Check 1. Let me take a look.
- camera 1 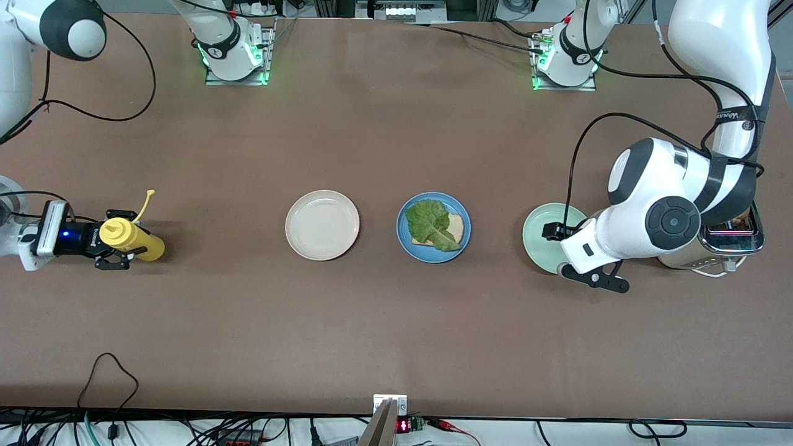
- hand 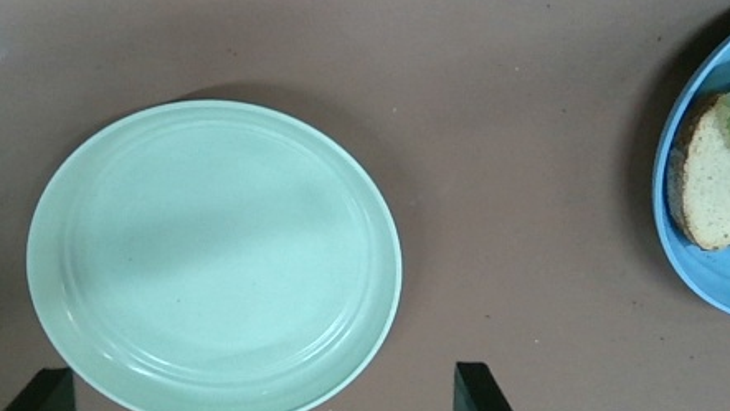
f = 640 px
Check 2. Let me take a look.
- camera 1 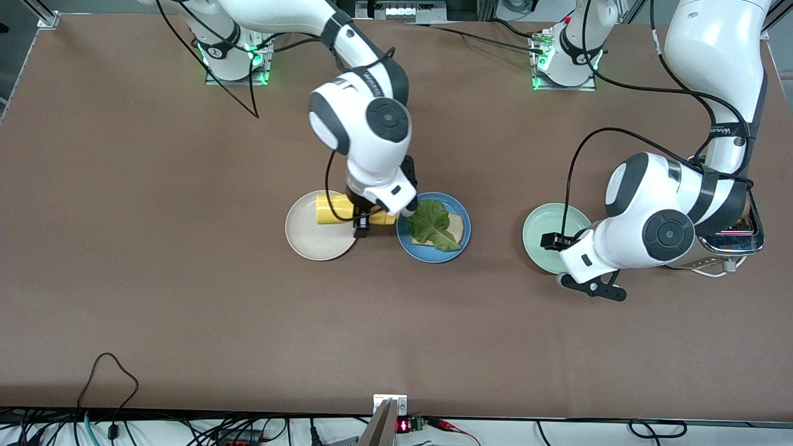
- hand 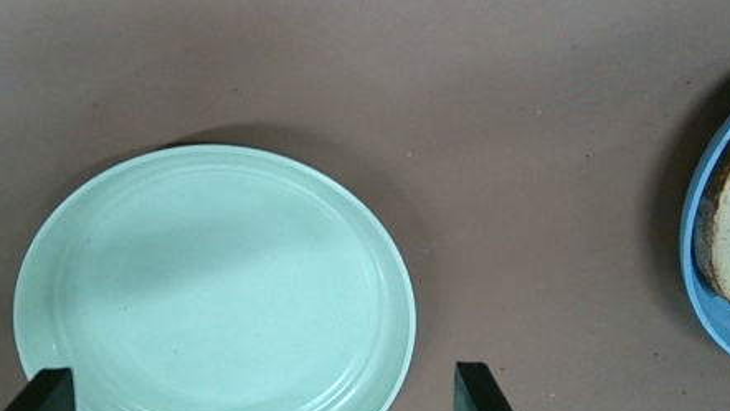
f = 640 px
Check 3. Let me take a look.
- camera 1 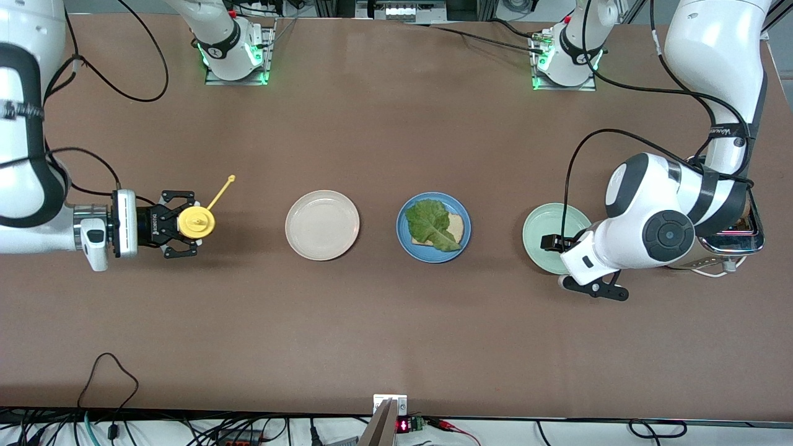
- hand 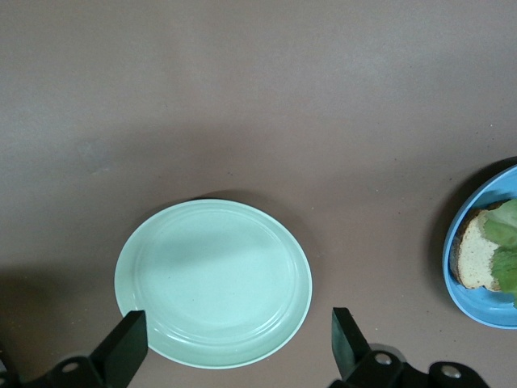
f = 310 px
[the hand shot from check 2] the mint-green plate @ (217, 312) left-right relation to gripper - left
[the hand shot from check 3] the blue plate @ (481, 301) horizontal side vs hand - right
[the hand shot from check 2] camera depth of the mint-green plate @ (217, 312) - 13.4 inches
